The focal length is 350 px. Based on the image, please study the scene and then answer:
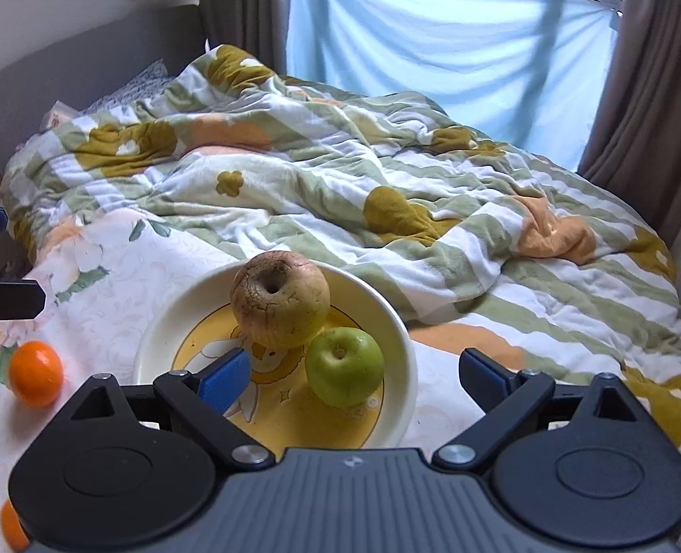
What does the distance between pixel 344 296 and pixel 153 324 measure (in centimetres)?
15.5

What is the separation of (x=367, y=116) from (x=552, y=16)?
80.7 cm

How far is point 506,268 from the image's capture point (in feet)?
2.05

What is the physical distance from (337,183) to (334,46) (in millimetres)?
994

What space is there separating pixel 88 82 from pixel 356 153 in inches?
42.42

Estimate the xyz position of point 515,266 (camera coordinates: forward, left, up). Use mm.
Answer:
(632, -343, 19)

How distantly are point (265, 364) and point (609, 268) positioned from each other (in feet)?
2.43

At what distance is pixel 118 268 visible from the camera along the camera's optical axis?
323 millimetres

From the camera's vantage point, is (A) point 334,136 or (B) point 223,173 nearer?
(B) point 223,173

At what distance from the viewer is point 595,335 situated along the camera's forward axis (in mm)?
493

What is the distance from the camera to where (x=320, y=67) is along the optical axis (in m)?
1.38

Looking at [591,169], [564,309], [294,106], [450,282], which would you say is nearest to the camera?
[450,282]

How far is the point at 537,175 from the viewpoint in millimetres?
862

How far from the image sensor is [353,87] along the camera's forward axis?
1369 millimetres

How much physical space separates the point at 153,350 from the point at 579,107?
1.43 meters

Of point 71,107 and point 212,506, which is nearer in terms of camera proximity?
point 212,506

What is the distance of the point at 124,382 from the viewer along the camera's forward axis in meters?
0.24

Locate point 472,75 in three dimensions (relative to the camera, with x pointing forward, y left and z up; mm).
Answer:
(1106, -496, 760)

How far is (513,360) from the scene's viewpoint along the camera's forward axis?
1.394 feet

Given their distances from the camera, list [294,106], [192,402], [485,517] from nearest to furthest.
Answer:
[485,517] → [192,402] → [294,106]

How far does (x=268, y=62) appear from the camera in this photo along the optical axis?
1293mm

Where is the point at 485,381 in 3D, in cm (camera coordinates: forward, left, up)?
(10.7, -4.8, -3.5)
